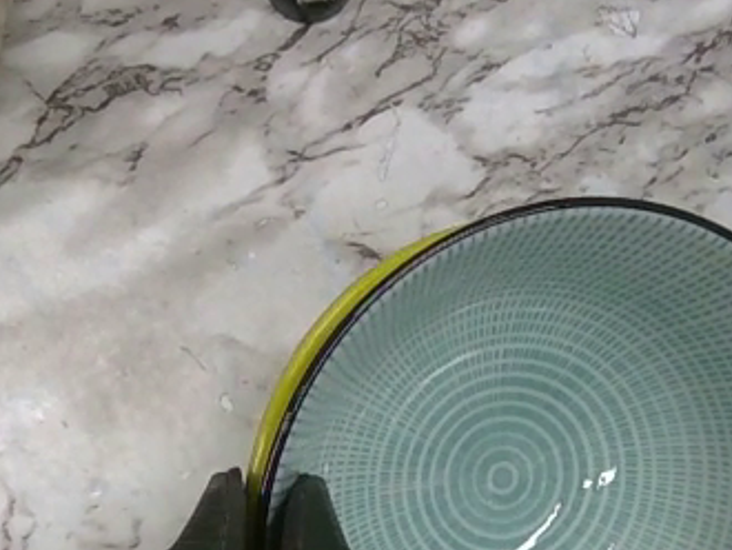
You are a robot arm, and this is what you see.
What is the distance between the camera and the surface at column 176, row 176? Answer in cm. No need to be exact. Roughly 23cm from the viewpoint.
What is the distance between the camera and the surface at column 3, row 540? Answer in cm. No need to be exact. Roughly 21cm from the viewpoint.
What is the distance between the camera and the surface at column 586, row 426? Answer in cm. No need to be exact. Roughly 18cm from the viewpoint.
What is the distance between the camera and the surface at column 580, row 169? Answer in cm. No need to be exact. Roughly 24cm from the viewpoint.
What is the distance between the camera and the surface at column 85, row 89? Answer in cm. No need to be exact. Roughly 23cm from the viewpoint.
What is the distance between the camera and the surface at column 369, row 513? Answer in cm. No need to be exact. Roughly 16cm from the viewpoint.
